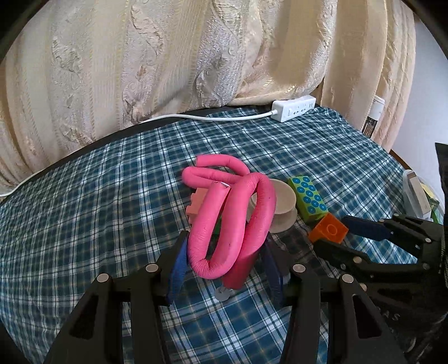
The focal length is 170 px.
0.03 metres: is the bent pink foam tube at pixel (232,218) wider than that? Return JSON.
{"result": true}
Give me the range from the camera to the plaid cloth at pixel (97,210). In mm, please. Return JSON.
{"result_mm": 184}
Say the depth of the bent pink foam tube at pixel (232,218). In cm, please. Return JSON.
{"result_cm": 10.0}
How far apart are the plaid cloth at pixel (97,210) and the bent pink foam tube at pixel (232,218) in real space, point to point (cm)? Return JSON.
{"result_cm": 19.3}
